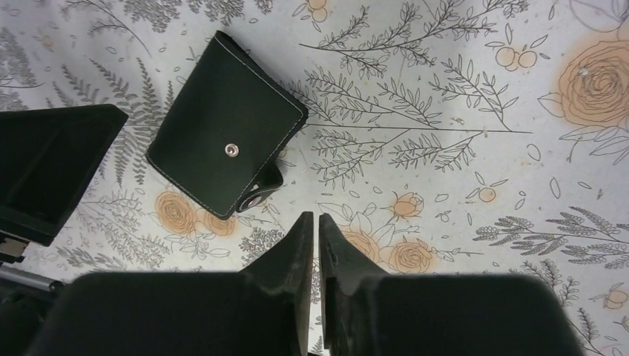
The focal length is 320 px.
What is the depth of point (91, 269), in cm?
32.1
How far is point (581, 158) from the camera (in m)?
0.171
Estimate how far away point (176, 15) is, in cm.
20.5
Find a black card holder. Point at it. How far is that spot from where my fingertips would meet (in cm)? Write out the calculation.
Where the fingertips would meet: at (315, 221), depth ≈ 14.9 cm
Black card holder: at (234, 119), depth ≈ 20.0 cm
Ahead = object depth - fingertip depth = 20.0 - 14.9 = 5.1 cm
Right of the fingertips ≈ -5.1 cm
Down from the fingertips ≈ -5.7 cm
Total distance = √(ahead² + right² + down²) = √(5.1² + (-5.1)² + (-5.7)²) = 9.2 cm
